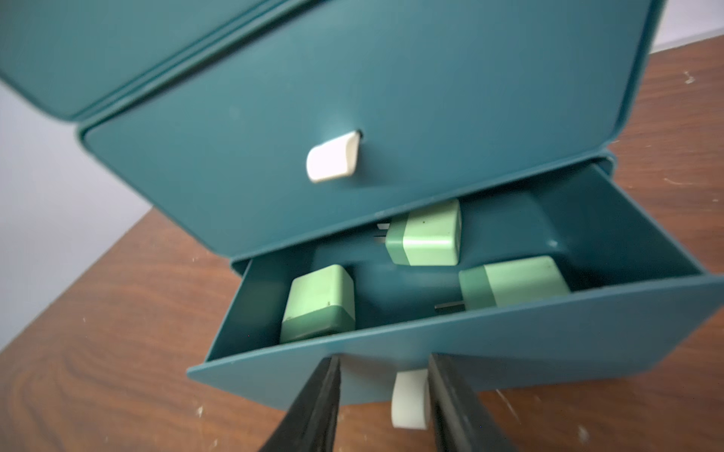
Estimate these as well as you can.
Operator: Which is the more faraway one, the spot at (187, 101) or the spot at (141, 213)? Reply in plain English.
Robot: As for the spot at (187, 101) and the spot at (141, 213), the farther away is the spot at (141, 213).
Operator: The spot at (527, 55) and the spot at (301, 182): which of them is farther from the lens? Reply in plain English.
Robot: Seen from the camera, of the spot at (527, 55) and the spot at (301, 182) the further one is the spot at (301, 182).
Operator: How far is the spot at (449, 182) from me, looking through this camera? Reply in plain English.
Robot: The spot at (449, 182) has a depth from the camera of 0.107 meters.
